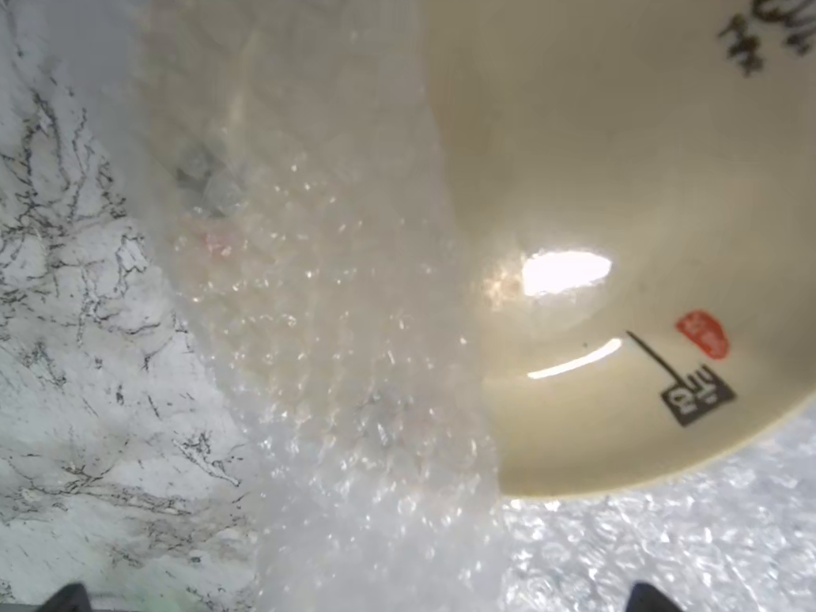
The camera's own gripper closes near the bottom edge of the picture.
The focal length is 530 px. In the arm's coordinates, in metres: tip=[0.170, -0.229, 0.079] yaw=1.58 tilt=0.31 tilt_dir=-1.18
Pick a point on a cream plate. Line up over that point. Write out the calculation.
Cream plate: pixel (704, 5)
Where the gripper would land: (415, 359)
Offset right in the picture ~ 0.045 m
Offset up in the picture ~ 0.085 m
Picture right, in the arm's axes = (cos(yaw), sin(yaw)) = (cos(1.58), sin(1.58)) = (-0.009, 1.000)
Picture up, in the arm's axes = (-sin(yaw), cos(yaw)) = (-1.000, -0.009)
Move = offset right * picture right + offset up * picture up = 0.045 * (-0.009, 1.000) + 0.085 * (-1.000, -0.009) = (-0.085, 0.044) m
Target = tip + move = (0.170, -0.229) + (-0.085, 0.044) = (0.085, -0.185) m
Distance to move = sqrt((-0.085)**2 + 0.044**2) = 0.096 m
Lined up already (within 0.02 m)? 0.096 >= 0.02, so no
